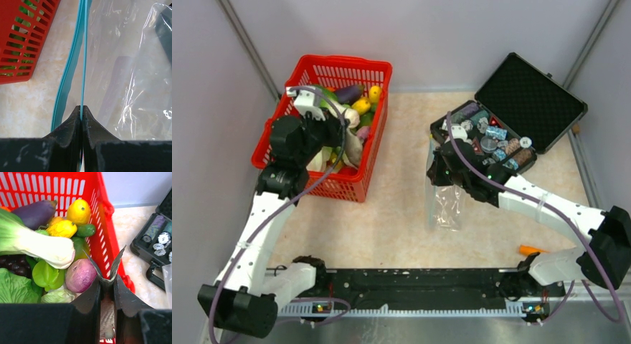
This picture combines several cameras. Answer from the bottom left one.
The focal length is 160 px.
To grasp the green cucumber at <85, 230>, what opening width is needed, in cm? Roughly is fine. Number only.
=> 3
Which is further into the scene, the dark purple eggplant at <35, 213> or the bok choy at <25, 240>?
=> dark purple eggplant
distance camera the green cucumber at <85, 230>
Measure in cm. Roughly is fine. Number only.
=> 35
